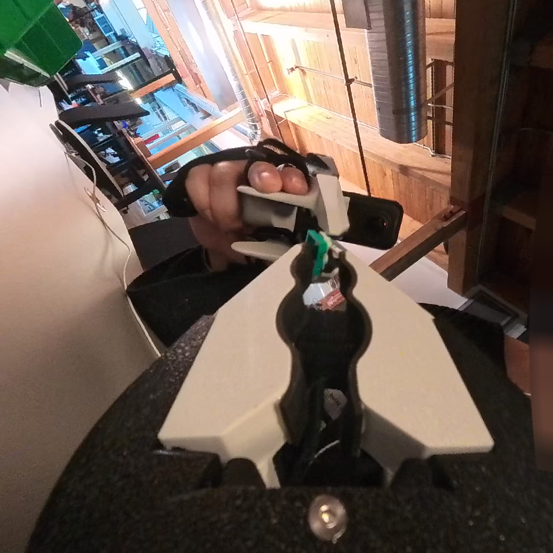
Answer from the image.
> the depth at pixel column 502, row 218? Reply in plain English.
Approximately 3.15 m.
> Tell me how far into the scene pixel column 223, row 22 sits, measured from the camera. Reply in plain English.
4.98 m from the camera.
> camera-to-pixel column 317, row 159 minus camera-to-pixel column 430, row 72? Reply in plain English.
Depth difference is -2.79 m.
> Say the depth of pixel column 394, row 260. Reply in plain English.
That's 2.73 m.
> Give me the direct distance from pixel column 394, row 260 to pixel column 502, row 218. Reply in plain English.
Around 1.48 m.
